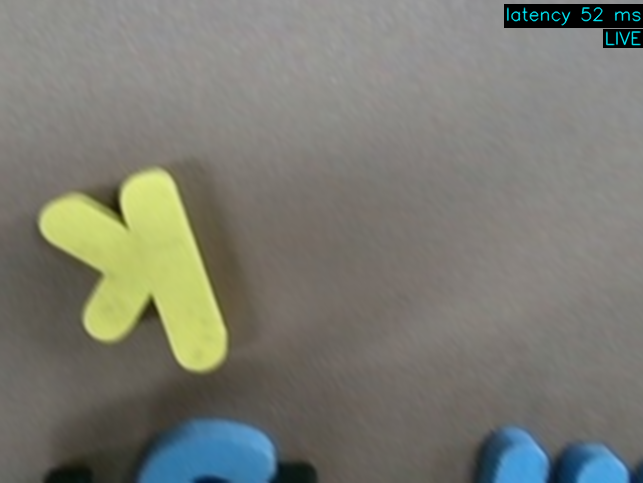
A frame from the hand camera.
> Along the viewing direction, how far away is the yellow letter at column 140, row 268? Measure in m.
0.142
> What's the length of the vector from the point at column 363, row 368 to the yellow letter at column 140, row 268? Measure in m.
0.042
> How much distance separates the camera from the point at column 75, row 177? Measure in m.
0.145
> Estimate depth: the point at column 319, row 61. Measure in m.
0.145
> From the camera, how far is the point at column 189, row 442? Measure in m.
0.148
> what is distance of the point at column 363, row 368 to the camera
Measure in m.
0.156
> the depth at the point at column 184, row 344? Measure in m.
0.145
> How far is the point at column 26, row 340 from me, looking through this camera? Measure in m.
0.149
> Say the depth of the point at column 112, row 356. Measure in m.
0.151
